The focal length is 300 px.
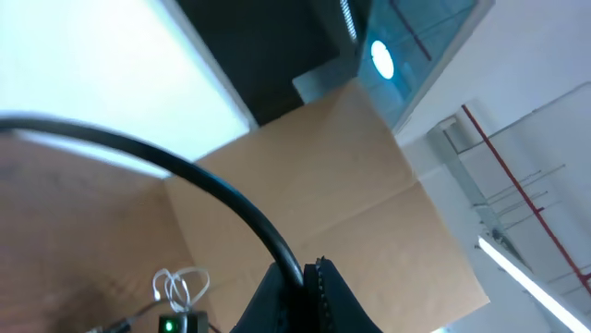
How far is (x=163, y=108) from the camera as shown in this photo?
0.735 meters

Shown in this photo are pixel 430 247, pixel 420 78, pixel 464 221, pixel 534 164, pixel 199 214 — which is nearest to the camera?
pixel 430 247

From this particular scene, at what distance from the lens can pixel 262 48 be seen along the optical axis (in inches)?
31.95

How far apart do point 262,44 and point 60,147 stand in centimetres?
53.7

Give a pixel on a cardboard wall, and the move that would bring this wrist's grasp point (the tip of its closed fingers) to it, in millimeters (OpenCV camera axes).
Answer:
[370,203], offset (239, 85, 881)

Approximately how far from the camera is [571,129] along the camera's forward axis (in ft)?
9.836

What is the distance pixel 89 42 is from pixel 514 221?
3.874 meters

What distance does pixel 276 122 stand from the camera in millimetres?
1061

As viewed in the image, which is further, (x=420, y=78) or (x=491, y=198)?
(x=491, y=198)

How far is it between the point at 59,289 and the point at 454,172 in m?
3.825

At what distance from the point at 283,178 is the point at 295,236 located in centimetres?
19.3

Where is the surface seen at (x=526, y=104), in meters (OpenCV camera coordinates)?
(2.285, -0.631, 2.959)

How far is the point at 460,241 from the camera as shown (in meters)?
3.449

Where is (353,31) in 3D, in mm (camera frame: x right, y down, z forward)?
(181, -440, 971)

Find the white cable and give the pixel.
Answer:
(180,287)

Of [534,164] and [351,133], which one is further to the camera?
[534,164]

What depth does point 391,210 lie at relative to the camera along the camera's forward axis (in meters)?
0.966

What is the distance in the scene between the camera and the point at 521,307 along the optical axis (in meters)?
3.241

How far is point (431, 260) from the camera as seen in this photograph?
36.53 inches
